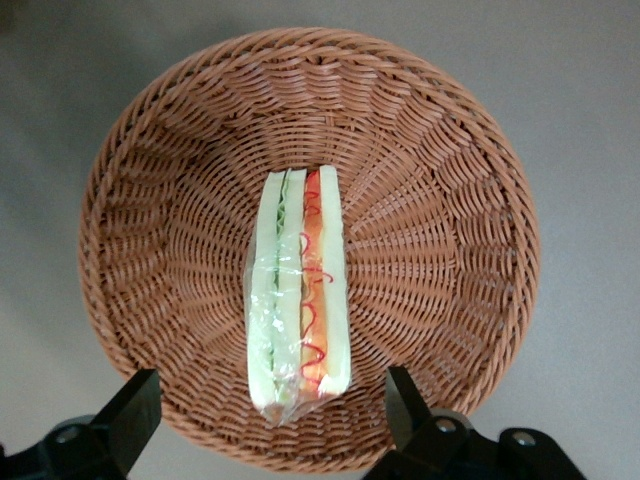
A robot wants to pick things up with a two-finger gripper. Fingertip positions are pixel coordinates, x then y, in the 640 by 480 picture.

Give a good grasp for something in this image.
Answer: [[227, 293], [366, 284]]

